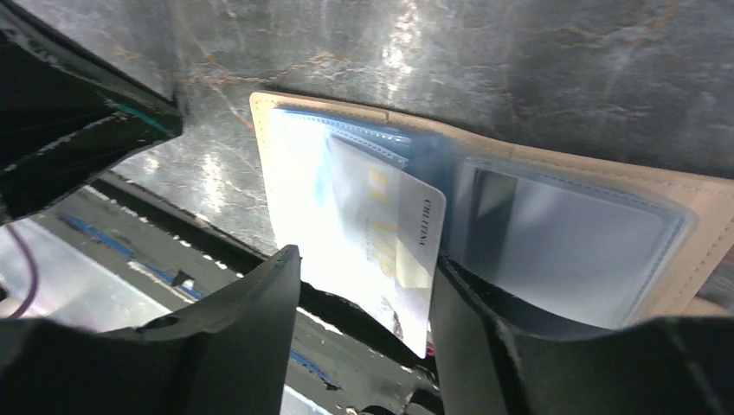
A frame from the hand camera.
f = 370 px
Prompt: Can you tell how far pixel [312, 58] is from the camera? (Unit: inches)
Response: ~5 in

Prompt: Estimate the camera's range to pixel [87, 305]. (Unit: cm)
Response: ~50 cm

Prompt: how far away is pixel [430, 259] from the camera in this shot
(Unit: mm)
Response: ~130 mm

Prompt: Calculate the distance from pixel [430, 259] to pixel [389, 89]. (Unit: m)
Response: ~0.06 m

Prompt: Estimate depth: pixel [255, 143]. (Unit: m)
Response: ~0.17 m

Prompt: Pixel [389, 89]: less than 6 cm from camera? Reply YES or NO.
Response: NO

